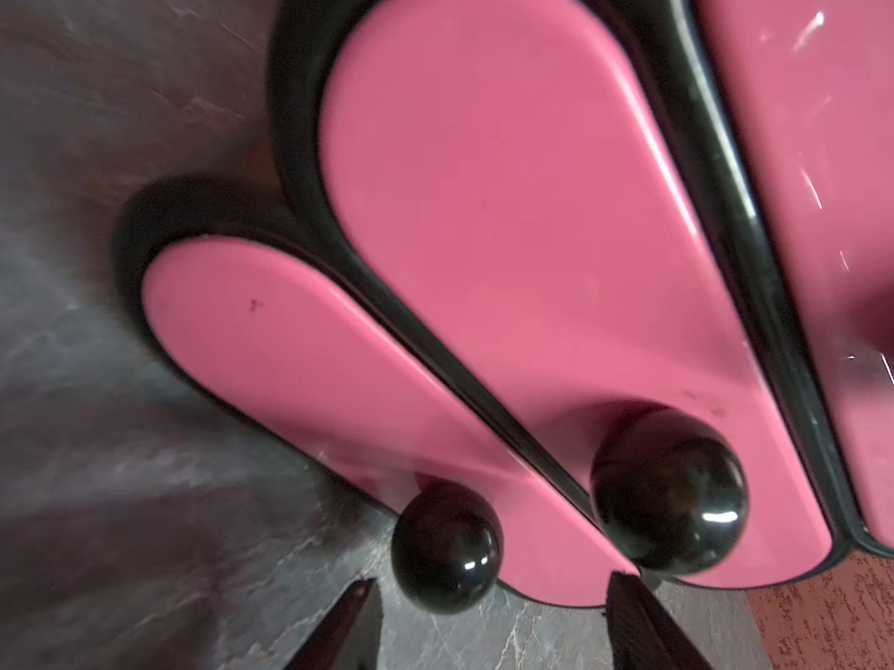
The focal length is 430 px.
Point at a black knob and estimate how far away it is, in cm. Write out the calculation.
Position in the image: (447, 544)
Endpoints: (402, 513), (492, 584)
Size in the image = √((492 − 402)² + (584 − 513)²) = 115 px
True size ≈ 2.9 cm
Depth = focal length × true size / size in the image = 430 × 2.9 / 115 = 10.8 cm
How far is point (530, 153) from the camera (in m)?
0.061
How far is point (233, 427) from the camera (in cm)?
11.5
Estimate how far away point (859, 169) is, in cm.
5.7
